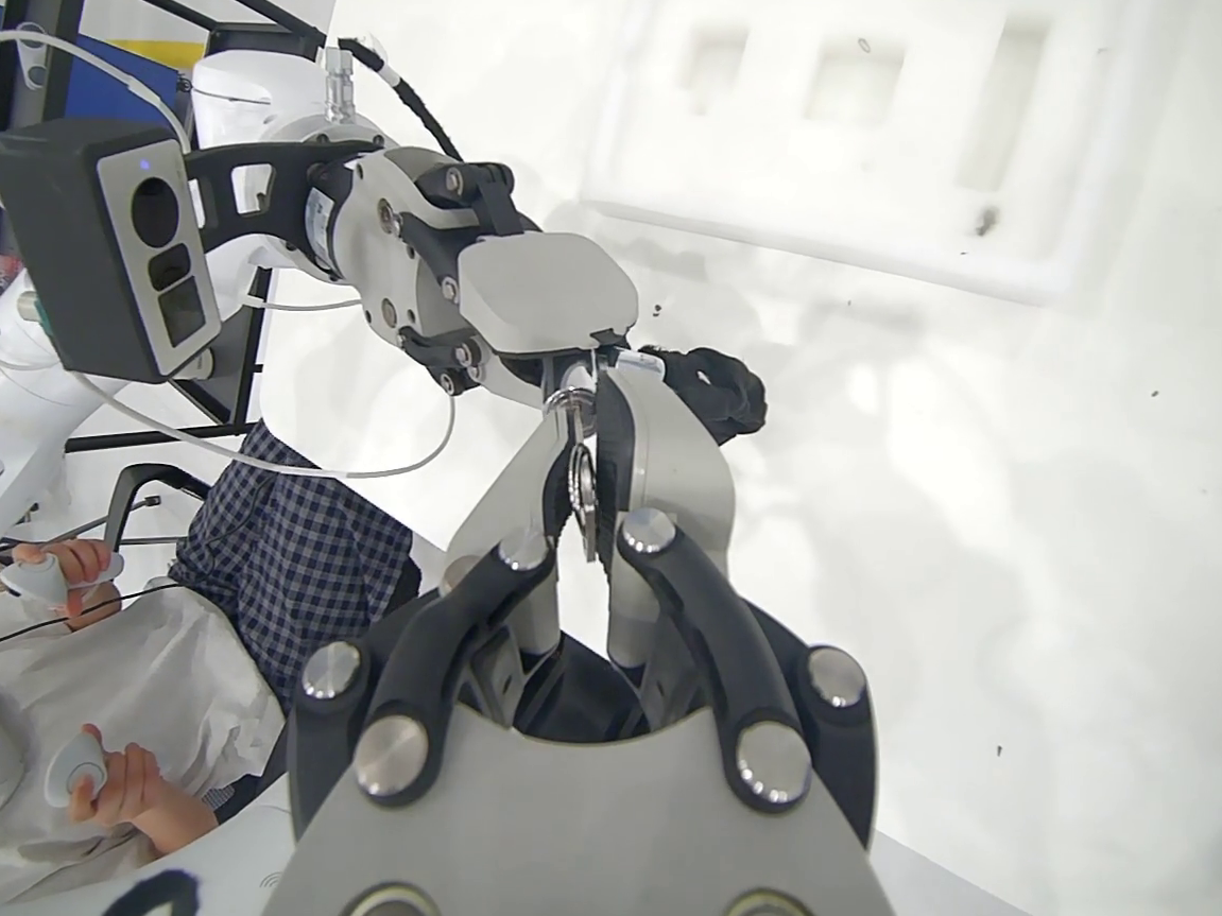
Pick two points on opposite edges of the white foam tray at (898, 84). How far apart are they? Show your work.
Real size ≈ 31.6 cm
Edge pixels: (626, 15), (1125, 119)
Size in the image = √((1125 - 626)² + (119 - 15)²) = 510 px
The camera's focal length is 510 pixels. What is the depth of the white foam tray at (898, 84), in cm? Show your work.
Distance = focal length · real size / size in the image = 510 · 31.6 / 510 = 31.6 cm
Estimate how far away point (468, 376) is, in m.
0.208
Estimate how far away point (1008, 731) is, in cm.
30.7
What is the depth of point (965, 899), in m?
0.320
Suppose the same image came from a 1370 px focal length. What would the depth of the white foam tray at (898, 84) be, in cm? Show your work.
Distance = focal length · real size / size in the image = 1370 · 31.6 / 510 = 84.9 cm
